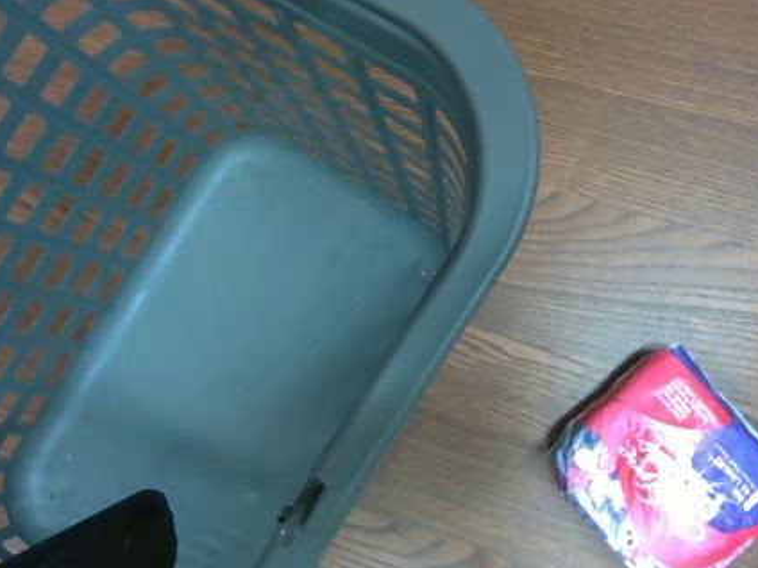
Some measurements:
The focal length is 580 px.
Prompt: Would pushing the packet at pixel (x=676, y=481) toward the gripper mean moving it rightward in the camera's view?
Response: no

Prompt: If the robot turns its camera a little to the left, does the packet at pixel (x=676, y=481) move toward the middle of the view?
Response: no

